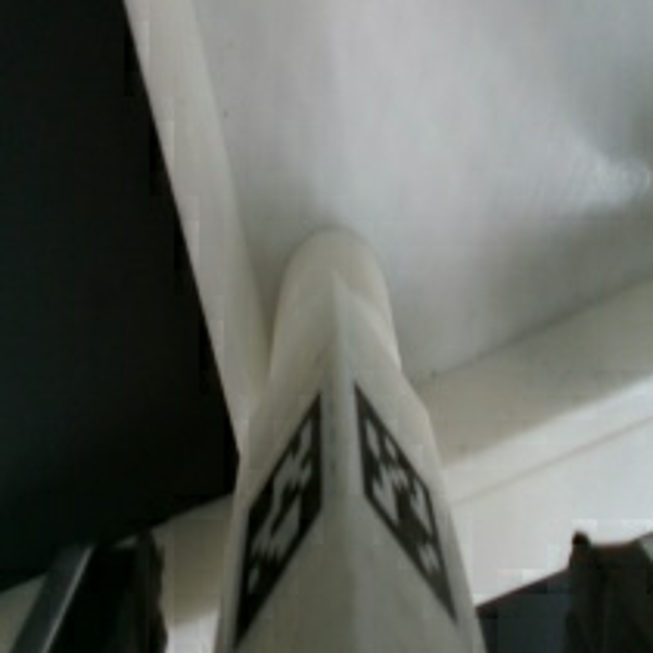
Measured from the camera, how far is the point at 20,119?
0.130m

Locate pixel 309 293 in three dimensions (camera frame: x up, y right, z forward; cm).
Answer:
(0.4, -0.4, 11.7)

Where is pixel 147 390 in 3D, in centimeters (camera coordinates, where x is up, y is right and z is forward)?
(-1.1, -5.5, 15.1)

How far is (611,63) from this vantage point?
12.6 cm

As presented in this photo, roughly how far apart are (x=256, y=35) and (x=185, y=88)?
0.023 metres

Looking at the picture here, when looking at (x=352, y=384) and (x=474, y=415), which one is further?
(x=474, y=415)

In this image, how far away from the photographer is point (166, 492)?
16.0cm

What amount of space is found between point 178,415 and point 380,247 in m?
0.069

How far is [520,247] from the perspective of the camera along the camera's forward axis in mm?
138

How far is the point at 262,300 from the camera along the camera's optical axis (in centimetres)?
14.0

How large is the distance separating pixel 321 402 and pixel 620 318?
10.1cm

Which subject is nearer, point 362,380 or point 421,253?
point 362,380

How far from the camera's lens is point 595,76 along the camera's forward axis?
127mm

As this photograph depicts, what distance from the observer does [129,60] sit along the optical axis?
12.7 cm

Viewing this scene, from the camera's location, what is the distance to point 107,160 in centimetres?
13.3

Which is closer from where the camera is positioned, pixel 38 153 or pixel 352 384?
pixel 352 384

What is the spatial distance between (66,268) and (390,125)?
3.70 inches

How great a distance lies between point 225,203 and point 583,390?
9.4cm

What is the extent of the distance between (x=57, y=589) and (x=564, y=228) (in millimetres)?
129

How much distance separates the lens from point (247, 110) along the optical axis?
0.128 meters

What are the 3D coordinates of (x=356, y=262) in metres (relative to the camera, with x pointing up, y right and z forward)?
(0.009, 0.008, 0.127)
